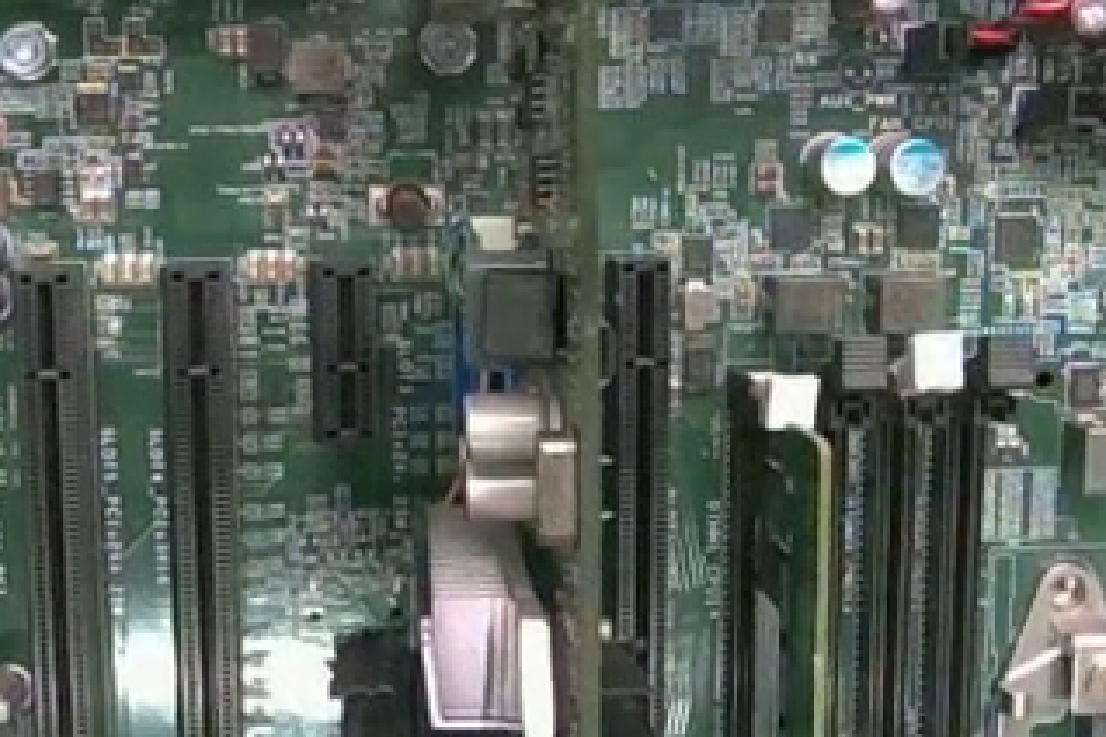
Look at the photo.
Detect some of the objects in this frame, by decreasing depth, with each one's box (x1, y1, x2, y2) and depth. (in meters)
- black expansion slot: [602, 257, 671, 681], 0.193 m
- silver cylindrical capacitor: [800, 132, 880, 198], 0.191 m

